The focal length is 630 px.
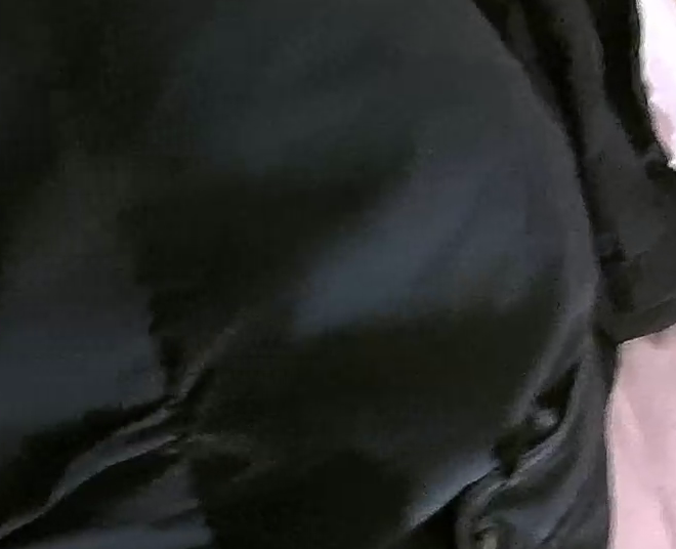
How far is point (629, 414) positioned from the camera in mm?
372

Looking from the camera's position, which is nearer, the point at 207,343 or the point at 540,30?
the point at 207,343

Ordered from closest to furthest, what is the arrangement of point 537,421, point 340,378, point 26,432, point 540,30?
point 26,432, point 340,378, point 537,421, point 540,30

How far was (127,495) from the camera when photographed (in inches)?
3.32

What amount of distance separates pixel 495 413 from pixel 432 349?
2.0 cm

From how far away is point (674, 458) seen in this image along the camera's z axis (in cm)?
38.1

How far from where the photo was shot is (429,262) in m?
0.116

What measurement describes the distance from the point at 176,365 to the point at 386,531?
48 mm

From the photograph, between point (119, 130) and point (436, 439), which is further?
point (436, 439)

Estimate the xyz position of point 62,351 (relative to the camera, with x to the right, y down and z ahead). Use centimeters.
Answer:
(-3.8, 1.0, 8.1)

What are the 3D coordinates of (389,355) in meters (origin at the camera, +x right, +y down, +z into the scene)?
(0.009, 0.014, 0.111)

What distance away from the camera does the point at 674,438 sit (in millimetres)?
389

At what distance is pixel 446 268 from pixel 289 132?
4.0cm

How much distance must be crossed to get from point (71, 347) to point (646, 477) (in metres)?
0.372

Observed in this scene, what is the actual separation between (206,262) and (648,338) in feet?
1.357

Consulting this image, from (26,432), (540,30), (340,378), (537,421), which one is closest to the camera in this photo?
(26,432)

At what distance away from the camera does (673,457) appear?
38.1cm

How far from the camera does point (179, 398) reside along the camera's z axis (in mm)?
90

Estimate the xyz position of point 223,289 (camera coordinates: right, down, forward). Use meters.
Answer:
(-0.017, 0.002, 0.093)

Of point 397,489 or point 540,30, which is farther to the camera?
point 540,30

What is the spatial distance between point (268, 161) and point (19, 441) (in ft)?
0.189

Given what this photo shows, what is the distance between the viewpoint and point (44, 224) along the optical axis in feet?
0.265

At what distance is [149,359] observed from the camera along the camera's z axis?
8.7 centimetres
